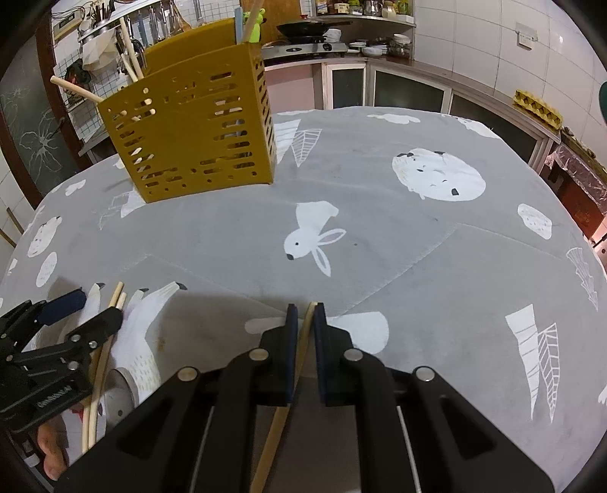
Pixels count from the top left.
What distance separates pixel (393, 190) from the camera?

Pixel (393, 190) sits about 7.4 inches away.

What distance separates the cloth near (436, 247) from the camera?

The cloth near (436, 247) sits about 5.9 inches away.

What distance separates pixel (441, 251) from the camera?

Pixel (441, 251) sits about 5.8 inches away.

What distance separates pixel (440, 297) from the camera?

Pixel (440, 297) sits about 5.0 inches away.

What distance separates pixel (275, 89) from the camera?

Pixel (275, 89) sits about 37.4 inches away.

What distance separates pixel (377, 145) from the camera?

Pixel (377, 145) sits about 9.3 inches away.

